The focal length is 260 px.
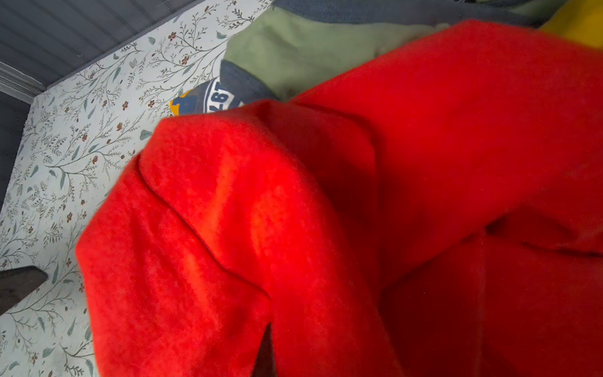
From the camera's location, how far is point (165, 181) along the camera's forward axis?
87mm

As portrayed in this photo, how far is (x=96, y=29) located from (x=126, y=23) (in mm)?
72

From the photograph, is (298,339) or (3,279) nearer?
(298,339)

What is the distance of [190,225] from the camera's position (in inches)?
3.45

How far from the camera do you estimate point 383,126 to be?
10.6 centimetres

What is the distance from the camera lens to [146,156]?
0.09m

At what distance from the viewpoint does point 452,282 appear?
0.330 feet

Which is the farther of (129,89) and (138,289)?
(129,89)

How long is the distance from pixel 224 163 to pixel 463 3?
0.17 metres

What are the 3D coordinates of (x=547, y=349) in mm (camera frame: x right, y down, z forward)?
(97, 60, 106)

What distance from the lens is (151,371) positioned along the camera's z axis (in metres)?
0.09

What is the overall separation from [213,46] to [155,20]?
0.24 m

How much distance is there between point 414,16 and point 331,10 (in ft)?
0.16

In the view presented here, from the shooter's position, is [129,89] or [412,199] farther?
[129,89]

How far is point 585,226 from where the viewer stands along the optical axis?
88mm

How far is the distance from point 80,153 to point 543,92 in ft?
2.10

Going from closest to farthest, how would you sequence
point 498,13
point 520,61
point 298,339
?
point 298,339 → point 520,61 → point 498,13

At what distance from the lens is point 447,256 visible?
0.344 feet

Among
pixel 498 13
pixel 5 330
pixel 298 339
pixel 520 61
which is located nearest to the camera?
pixel 298 339

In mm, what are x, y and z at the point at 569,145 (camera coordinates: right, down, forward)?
(81, -12, 82)

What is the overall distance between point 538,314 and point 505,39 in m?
0.10

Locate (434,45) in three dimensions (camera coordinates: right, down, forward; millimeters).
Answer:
(48, -48, 95)

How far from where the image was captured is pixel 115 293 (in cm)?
8.8
